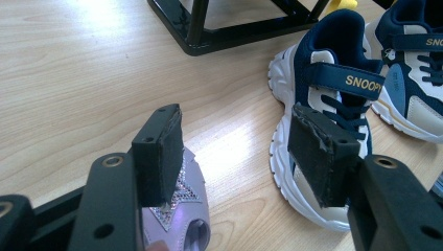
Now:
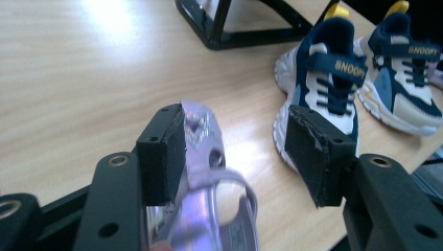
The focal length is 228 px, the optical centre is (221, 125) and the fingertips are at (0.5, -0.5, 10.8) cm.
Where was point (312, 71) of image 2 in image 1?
[316, 87]
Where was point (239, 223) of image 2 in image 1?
out of view
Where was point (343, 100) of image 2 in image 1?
[354, 122]
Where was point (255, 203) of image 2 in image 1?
out of view
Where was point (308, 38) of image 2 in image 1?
[308, 38]
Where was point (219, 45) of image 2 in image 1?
[200, 48]
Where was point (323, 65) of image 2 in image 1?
[330, 80]
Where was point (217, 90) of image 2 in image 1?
[200, 109]
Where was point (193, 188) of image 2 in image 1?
out of view
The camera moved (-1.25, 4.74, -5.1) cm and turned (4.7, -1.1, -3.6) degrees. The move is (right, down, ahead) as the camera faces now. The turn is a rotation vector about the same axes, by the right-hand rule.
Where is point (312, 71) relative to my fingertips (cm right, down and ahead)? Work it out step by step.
Match in image 1: (316, 87)
Lens distortion: small
Without the rotation = (316, 87) rotated by (-4.7, 1.1, 3.6) degrees = (322, 112)
Parallax in y = 112 - 71 = 41 px
Pixels from centre = 112 - 125 = -13 px
Depth = (focal length * move down - pixels from centre * move ahead) / parallax = (228 * 4.74 - (-13) * (-5.1)) / 41 = (1080.72 - 66.3) / 41 = 1014.42 / 41 = 24.7 cm
Right of the camera ~ 10.0 cm
Down from the camera ~ -5.9 cm
From the fingertips = (right, down, depth) - fingertips = (10.0, -5.9, 24.7) - (0.5, -0.5, 10.8) = (9.5, -5.4, 13.9) cm
Between the fingers? no
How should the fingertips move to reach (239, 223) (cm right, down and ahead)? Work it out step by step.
Match in image 1: out of view, so can't triangulate
Depth by eye ~ 15.7 cm
Right of the camera = (x - centre x) * depth / focal length = (239 - 221) * 15.7 / 228 = 1.2 cm
Down from the camera = (y - centre y) * depth / focal length = (223 - 125) * 15.7 / 228 = 6.7 cm
From the fingertips = (right, down, depth) - fingertips = (1.2, 6.7, 15.7) - (0.5, -0.5, 10.8) = (0.7, 7.2, 4.9) cm
Between the fingers? no
